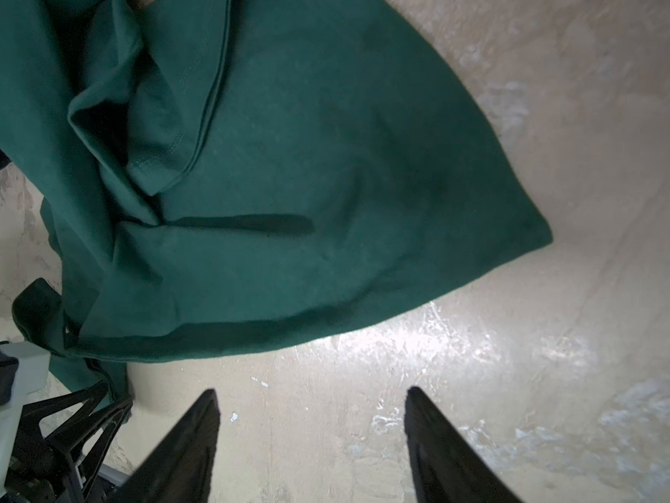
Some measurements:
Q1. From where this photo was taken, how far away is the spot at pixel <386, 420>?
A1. 18.4 cm

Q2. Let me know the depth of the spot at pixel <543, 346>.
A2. 14.5 cm

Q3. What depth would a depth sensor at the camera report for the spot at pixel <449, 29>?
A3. 13.4 cm

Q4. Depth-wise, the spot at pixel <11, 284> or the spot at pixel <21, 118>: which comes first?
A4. the spot at pixel <21, 118>

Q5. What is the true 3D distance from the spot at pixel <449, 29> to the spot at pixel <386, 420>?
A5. 19.9 cm

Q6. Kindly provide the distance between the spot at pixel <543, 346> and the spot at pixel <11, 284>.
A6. 59.8 cm

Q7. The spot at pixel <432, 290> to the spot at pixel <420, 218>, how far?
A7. 3.6 cm

